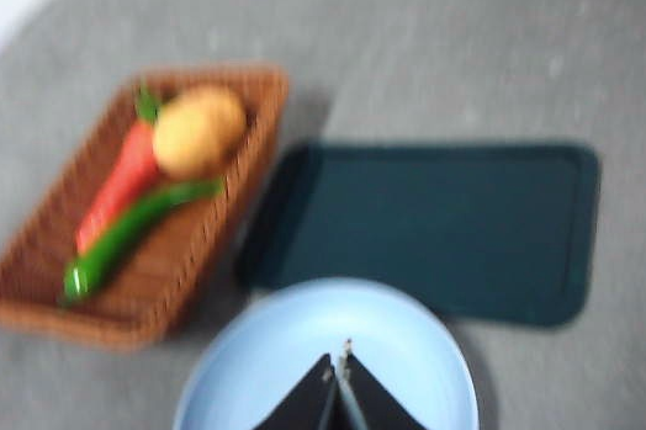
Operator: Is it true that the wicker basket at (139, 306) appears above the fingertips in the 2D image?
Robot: yes
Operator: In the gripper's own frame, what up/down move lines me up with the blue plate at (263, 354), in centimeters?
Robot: down by 14.2
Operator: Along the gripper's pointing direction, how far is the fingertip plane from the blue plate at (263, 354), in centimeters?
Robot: 25.5
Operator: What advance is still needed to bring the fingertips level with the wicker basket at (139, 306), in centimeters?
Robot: 30.9
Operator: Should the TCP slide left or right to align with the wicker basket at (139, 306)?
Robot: left
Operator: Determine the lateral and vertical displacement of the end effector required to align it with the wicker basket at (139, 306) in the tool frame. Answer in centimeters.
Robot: left by 16.3, then down by 12.8
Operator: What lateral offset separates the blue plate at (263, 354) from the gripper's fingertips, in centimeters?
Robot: left by 5.6
